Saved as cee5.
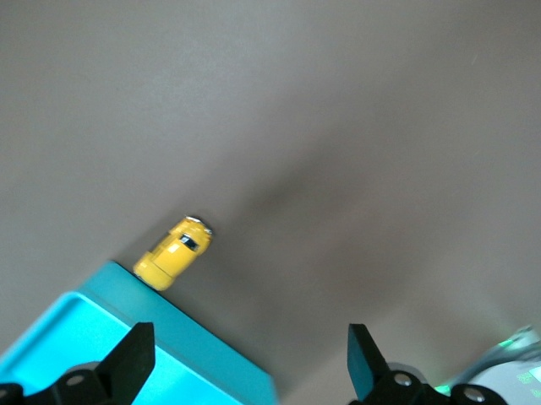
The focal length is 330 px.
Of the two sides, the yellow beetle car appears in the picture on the left.
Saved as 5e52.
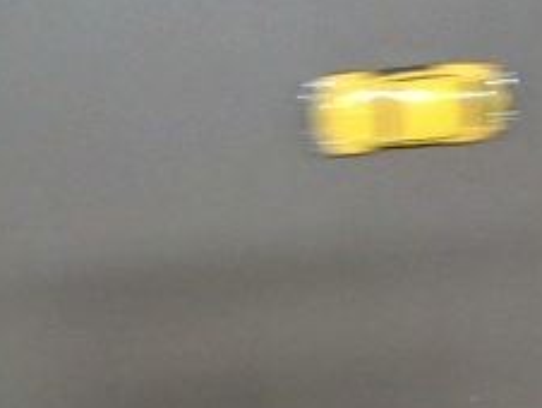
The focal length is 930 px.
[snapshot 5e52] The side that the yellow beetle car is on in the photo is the right.
